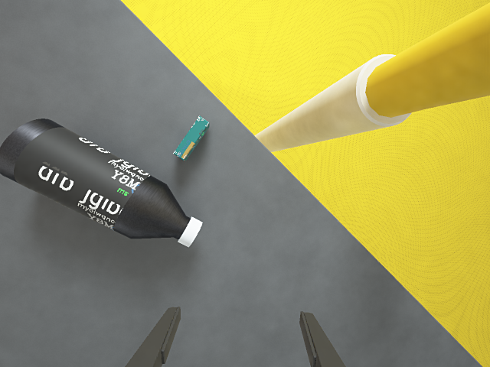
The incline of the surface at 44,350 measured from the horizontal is 0 degrees.
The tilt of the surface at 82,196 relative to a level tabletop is 13 degrees.
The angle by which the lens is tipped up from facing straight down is 10 degrees.
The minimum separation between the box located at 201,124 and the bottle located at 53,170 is 3.1 centimeters.
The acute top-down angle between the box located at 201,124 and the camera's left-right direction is 55 degrees.
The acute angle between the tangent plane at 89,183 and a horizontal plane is 10 degrees.
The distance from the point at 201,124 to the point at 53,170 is 13.8 centimeters.
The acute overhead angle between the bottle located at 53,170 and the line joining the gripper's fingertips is 29 degrees.
